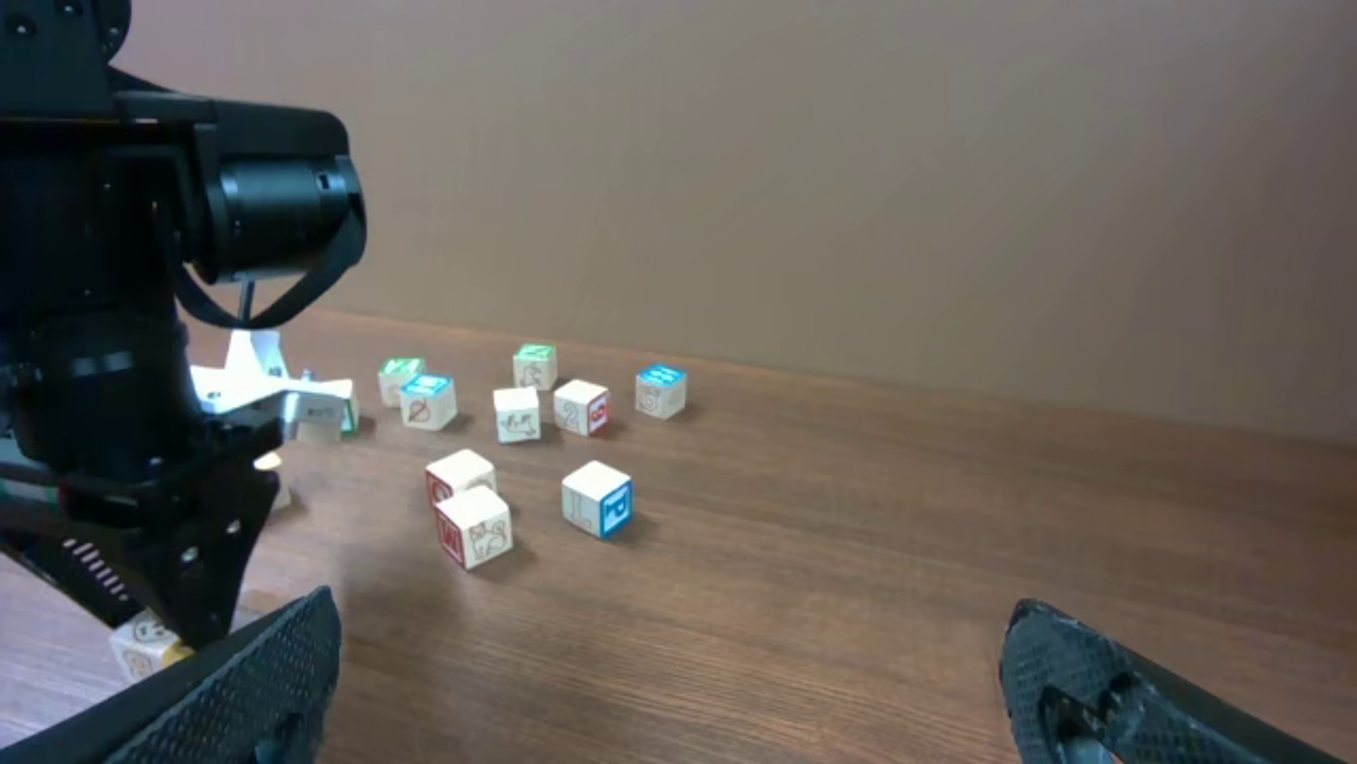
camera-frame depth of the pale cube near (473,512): 372 mm
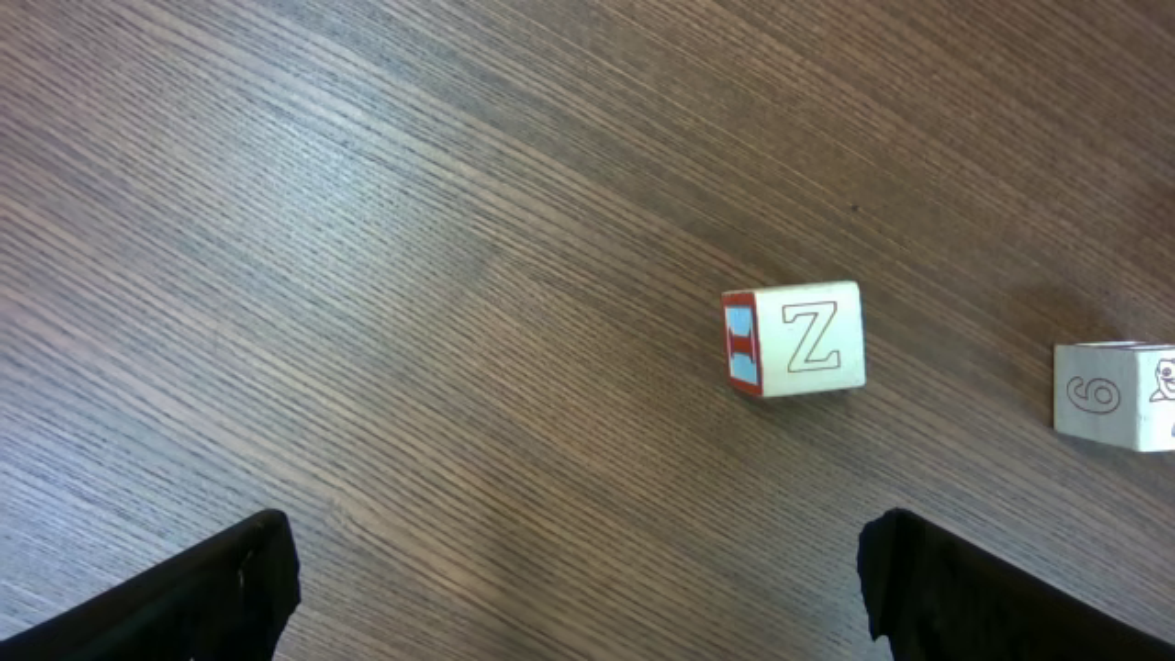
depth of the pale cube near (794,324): 163 mm
